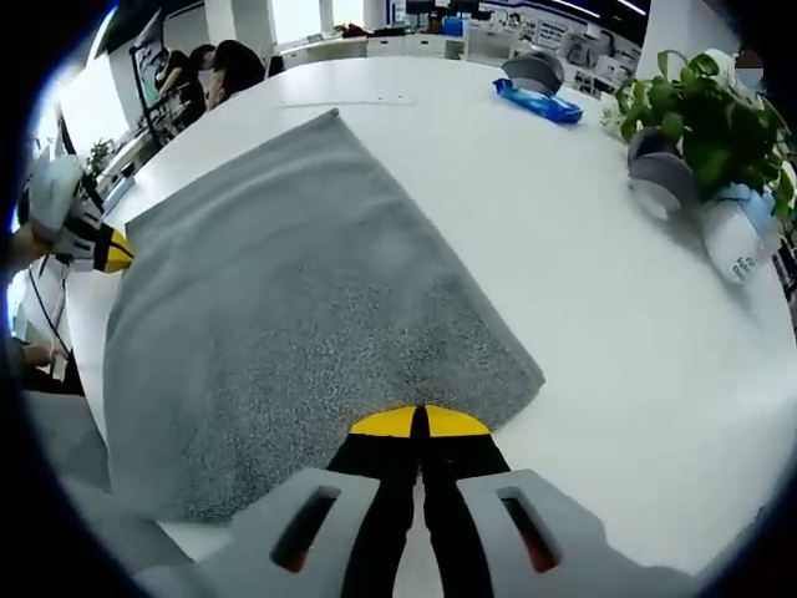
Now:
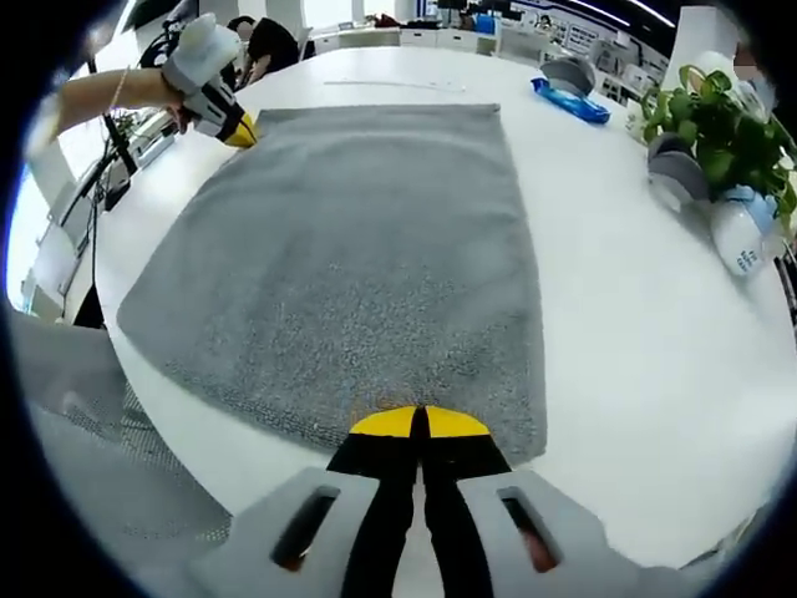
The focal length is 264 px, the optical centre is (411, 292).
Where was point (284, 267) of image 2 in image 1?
[201, 358]
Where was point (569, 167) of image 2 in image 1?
[533, 185]
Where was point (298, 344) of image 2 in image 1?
[219, 443]
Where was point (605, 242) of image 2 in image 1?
[576, 285]
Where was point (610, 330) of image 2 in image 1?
[573, 412]
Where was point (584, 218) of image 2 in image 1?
[549, 256]
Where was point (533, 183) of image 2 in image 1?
[483, 217]
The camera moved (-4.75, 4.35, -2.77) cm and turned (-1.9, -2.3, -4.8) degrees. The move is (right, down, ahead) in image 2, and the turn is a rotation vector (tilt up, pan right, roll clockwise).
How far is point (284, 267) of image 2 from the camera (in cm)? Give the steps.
Same point in image 1: (201, 358)
Lens distortion: too large to triangulate
Estimated depth ≈ 15.8 cm
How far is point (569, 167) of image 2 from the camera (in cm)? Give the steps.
Same point in image 1: (533, 185)
Lens distortion: too large to triangulate
Estimated depth ≈ 23.6 cm
